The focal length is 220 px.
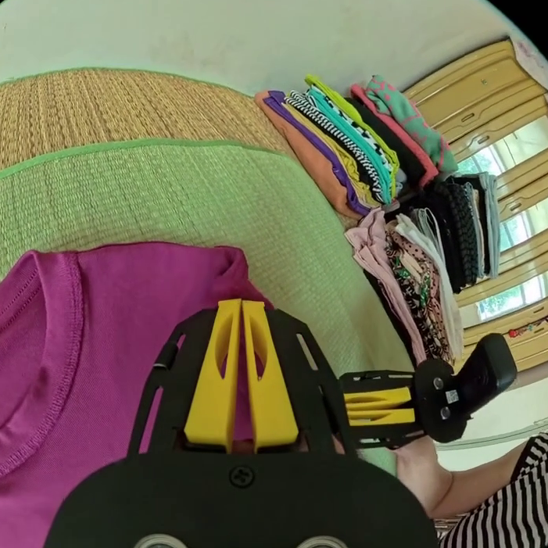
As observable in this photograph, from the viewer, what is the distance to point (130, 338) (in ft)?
0.502

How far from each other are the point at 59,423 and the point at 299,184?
1.834ft

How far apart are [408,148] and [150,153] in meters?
0.968

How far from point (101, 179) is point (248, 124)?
0.415 meters

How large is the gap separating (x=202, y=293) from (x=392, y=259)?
51.0cm

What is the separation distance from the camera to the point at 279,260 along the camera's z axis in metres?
0.329

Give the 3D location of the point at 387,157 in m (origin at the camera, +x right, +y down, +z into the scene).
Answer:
(0.295, -0.305, 0.494)

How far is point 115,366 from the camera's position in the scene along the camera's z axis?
0.445ft

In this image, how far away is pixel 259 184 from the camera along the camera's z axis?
0.381m

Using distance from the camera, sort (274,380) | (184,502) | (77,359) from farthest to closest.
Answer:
(77,359) → (274,380) → (184,502)

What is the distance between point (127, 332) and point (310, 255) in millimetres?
316

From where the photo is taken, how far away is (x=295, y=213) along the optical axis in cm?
42.1

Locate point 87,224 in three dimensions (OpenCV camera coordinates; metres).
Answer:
(-0.181, -0.058, 0.166)

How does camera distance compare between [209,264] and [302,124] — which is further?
[302,124]

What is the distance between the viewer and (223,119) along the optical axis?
42.1cm

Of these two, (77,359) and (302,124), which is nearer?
(77,359)

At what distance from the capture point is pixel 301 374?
7.8 cm

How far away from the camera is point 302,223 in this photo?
420 millimetres

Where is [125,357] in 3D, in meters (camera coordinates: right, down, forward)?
(-0.122, 0.066, 0.144)

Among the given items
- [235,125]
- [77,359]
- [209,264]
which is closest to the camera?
[77,359]

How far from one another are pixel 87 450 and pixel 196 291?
17.8cm

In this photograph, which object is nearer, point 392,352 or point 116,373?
point 116,373

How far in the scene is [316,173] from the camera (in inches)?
22.11
